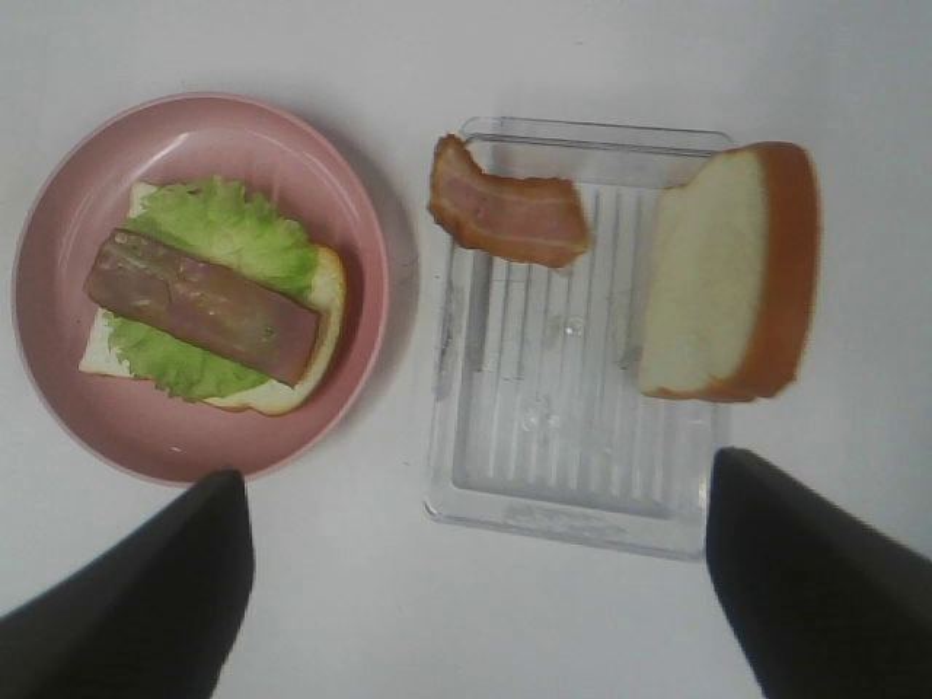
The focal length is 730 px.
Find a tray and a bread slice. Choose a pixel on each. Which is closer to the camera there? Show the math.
Tray: pixel (548, 443), depth ≈ 38.5 cm
Bread slice: pixel (736, 241), depth ≈ 26.9 cm
Comparison: 26.9 < 38.5
Answer: bread slice
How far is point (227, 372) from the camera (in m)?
0.38
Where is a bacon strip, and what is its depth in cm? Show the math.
Location: (516, 219)
Opposite edges: (490, 252), (519, 179)
Apparent span = √((519 − 490)² + (252 − 179)²) = 79 px
True span ≈ 4.3 cm
Distance from the camera = focal length × true span ÷ apparent span = 730 × 4.3 ÷ 79 = 39.7 cm
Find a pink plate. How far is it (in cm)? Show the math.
Location: (182, 137)
Opposite edges: (14, 306), (387, 267)
Apparent span = √((387 − 14)² + (306 − 267)²) = 375 px
True span ≈ 20.2 cm
Distance from the camera = focal length × true span ÷ apparent span = 730 × 20.2 ÷ 375 = 39.3 cm
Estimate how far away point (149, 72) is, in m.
0.43
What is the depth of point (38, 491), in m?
0.42
